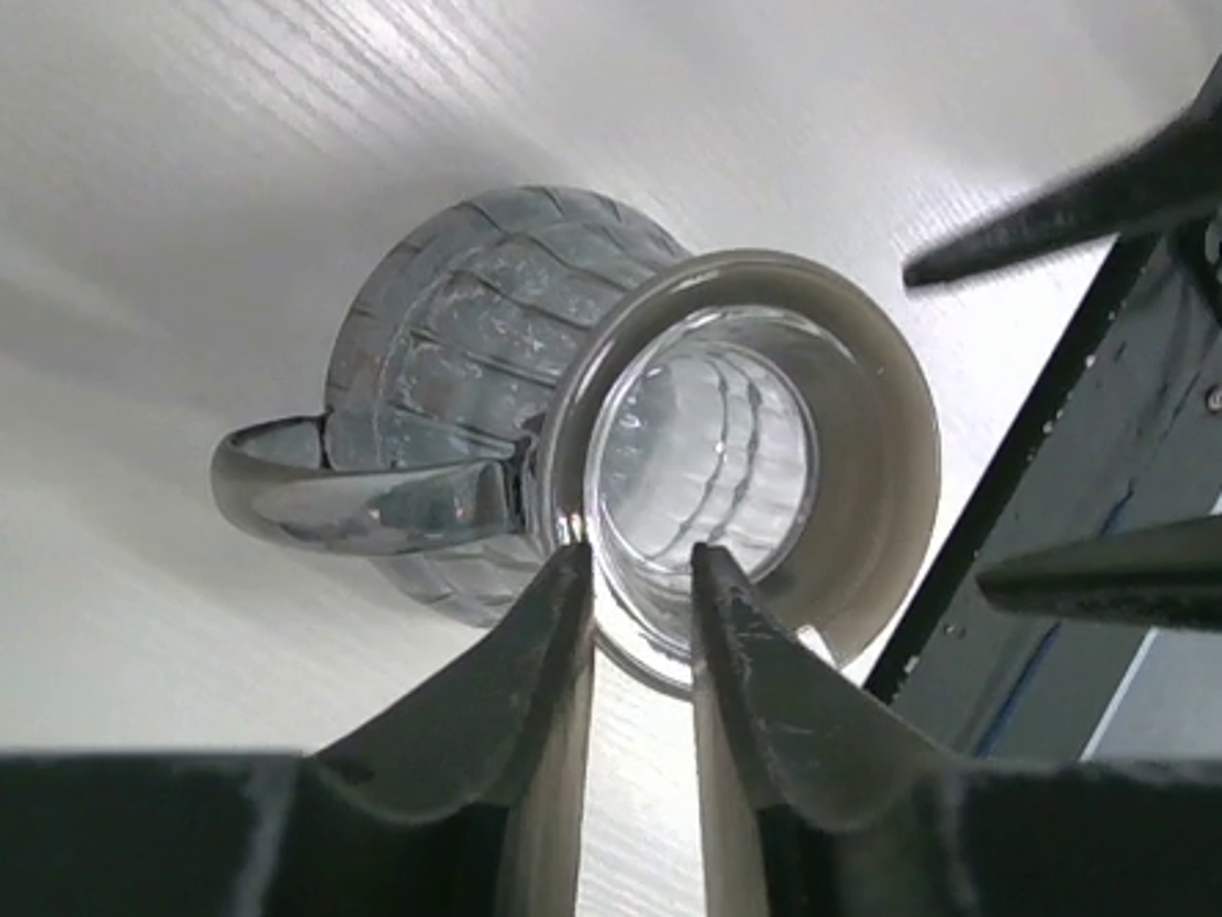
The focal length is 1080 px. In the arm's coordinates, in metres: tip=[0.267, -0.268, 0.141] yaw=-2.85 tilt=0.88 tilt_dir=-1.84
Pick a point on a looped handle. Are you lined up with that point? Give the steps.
Looped handle: pixel (444, 497)
Spot straight below the gripper: (478, 492)
Gap right in the picture: about -0.006 m
Gap up in the picture: about 0.000 m
Picture right, in the arm's axes = (cos(yaw), sin(yaw)) = (cos(-2.85), sin(-2.85)) = (-0.958, -0.287)
Picture up, in the arm's axes = (-sin(yaw), cos(yaw)) = (0.287, -0.958)
Move = gap right * picture right + gap up * picture up = -0.006 * (-0.958, -0.287) + 0.000 * (0.287, -0.958) = (0.006, 0.002) m
New position = tip + move = (0.267, -0.268) + (0.006, 0.002) = (0.273, -0.266) m
Length of the move = sqrt(0.006^2 + 0.002^2) = 0.006 m
Lined up (within 0.02 m)? 0.006 < 0.02, so yes
